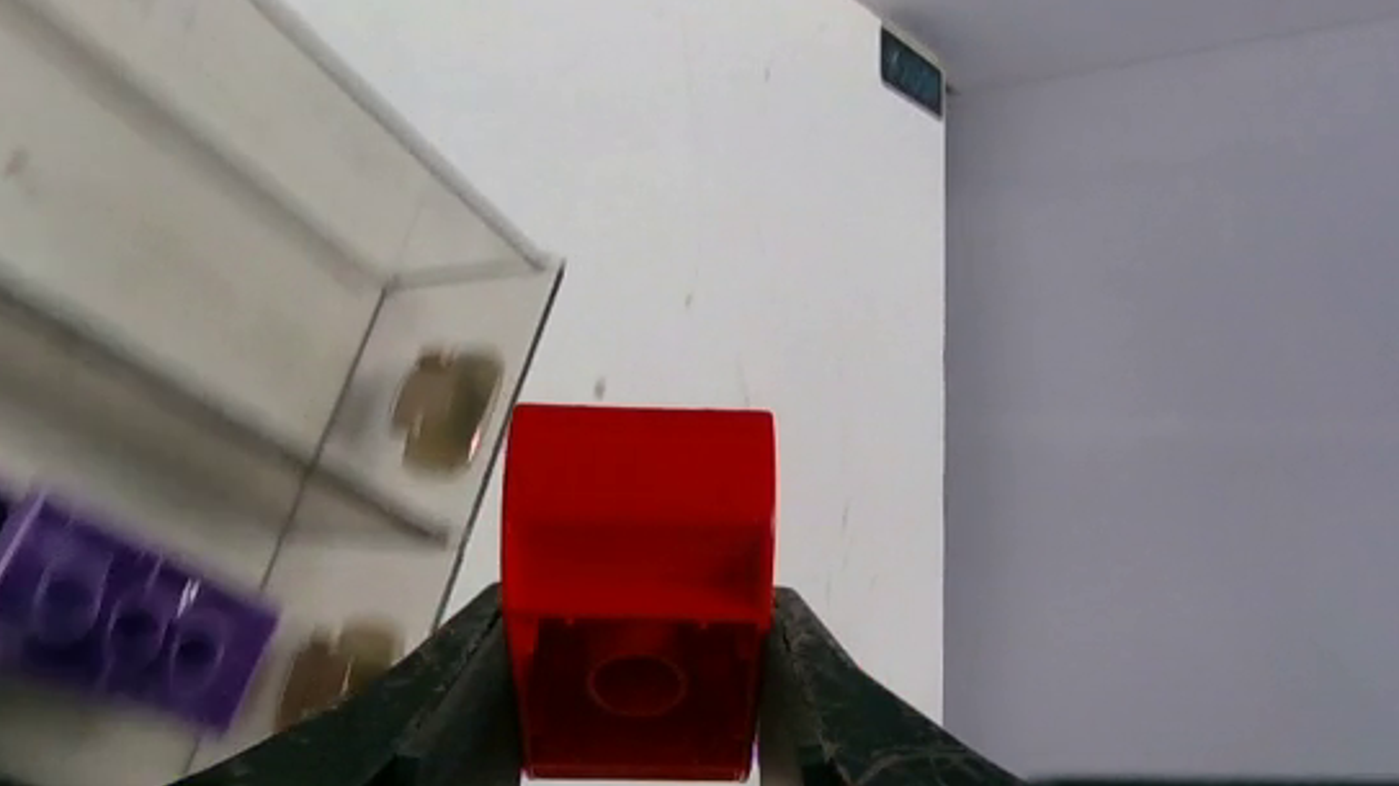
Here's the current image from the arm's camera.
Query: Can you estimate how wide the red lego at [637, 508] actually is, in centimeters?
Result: Approx. 3.3 centimeters
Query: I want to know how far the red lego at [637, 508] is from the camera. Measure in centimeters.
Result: Approx. 12.1 centimeters
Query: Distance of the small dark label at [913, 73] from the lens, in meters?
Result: Approx. 0.638 meters
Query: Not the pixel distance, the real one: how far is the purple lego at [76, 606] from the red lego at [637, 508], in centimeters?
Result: Approx. 12.7 centimeters
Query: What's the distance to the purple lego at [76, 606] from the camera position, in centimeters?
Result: Approx. 18.6 centimeters
